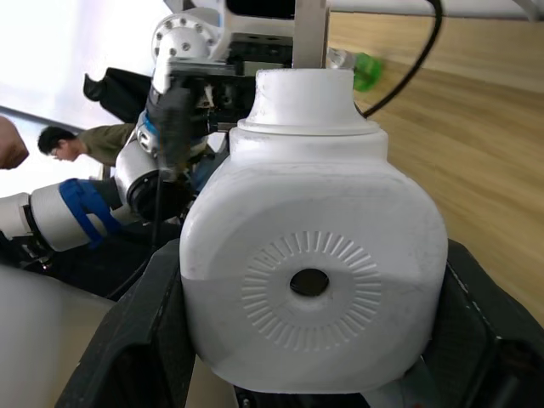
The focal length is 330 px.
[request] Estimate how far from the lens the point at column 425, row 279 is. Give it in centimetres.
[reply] It's 7.0 centimetres away.
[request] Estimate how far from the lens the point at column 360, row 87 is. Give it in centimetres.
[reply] It's 47.2 centimetres away.
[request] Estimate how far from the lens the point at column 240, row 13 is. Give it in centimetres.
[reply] It's 16.4 centimetres away.
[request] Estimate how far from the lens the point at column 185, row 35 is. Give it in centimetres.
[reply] It's 25.9 centimetres away.
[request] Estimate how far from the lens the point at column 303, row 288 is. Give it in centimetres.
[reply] It's 7.6 centimetres away.
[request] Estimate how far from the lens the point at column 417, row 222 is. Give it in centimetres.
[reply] It's 6.7 centimetres away.
